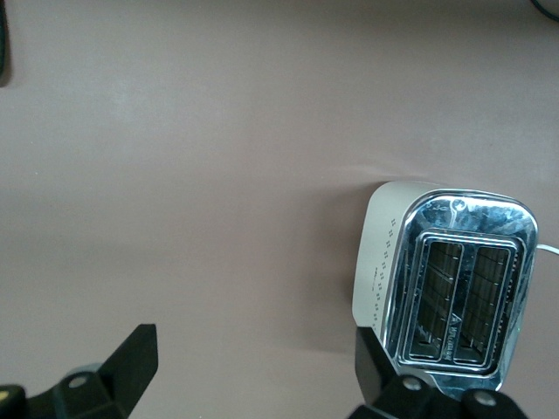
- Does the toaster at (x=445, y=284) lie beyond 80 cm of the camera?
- No
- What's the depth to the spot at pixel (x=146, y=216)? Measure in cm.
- It's about 53.5 cm away.
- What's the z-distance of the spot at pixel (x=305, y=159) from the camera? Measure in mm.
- 523 mm from the camera.
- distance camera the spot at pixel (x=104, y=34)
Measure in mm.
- The spot at pixel (x=104, y=34) sits about 495 mm away.
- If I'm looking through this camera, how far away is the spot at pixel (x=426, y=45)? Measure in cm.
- Looks like 49.9 cm.
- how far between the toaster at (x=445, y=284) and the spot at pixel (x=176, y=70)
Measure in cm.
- Roughly 46.7 cm.
